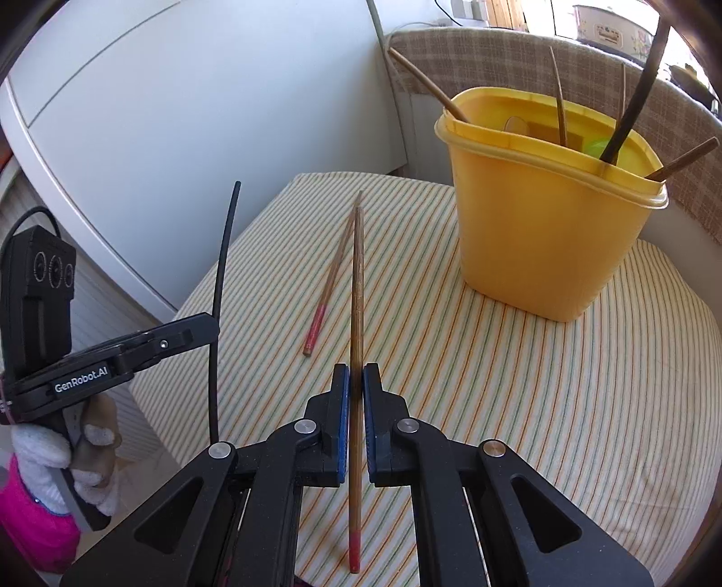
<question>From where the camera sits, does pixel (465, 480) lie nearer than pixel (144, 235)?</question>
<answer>yes</answer>
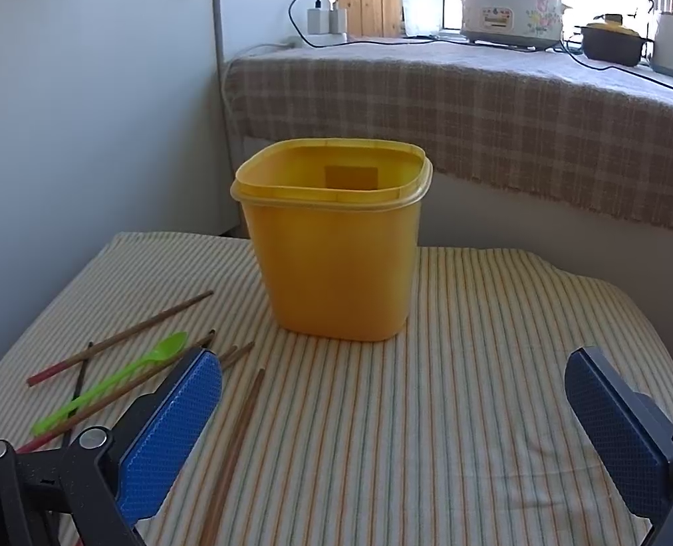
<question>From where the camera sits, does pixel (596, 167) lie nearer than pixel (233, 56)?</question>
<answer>yes</answer>
